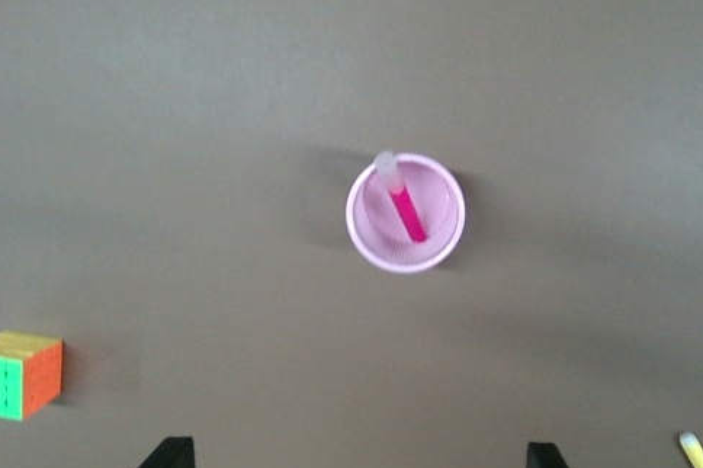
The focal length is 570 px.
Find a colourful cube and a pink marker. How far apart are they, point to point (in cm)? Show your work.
Colourful cube: at (12, 371), depth ≈ 51.1 cm
Pink marker: at (387, 164), depth ≈ 40.7 cm
Difference in the image plane ≈ 38.5 cm
Depth difference = 51.1 - 40.7 = 10.4 cm
Straight-line distance = √(difference in the image plane² + depth difference²) = √(38.5² + 10.4²) = 39.9 cm
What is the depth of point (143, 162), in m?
0.524
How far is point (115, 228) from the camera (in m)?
0.538
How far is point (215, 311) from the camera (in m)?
0.552
